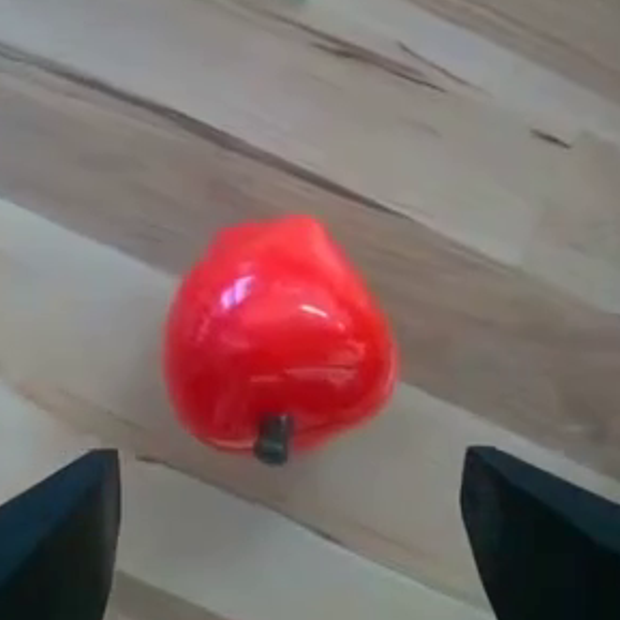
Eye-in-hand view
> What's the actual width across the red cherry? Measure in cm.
5.1 cm
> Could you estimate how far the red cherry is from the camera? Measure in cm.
15.1 cm
